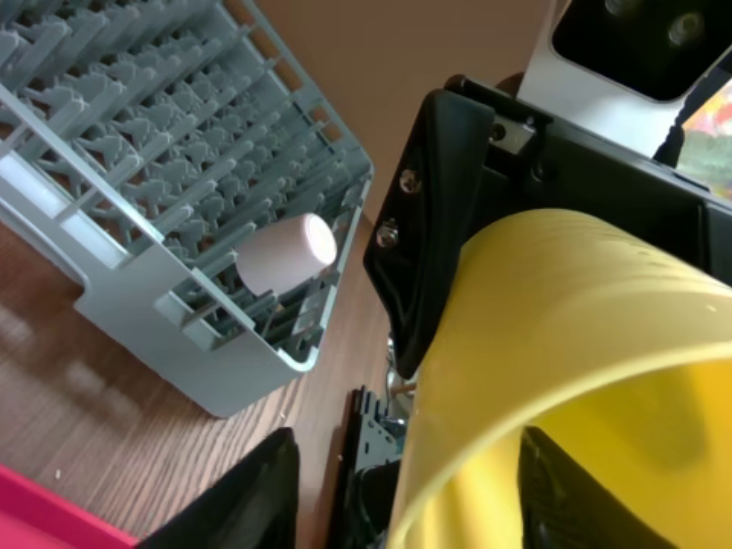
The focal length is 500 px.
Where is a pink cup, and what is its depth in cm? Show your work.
Pixel: (287, 250)
Edge pixels: (240, 278), (331, 232)
Size in the image = sqrt((331 - 240)^2 + (278 - 232)^2) = 102 px
True size: about 10.1 cm
Depth = focal length * true size / size in the image = 500 * 10.1 / 102 = 49.5 cm
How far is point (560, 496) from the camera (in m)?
0.068
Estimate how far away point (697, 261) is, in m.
0.140
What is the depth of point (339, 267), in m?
0.557
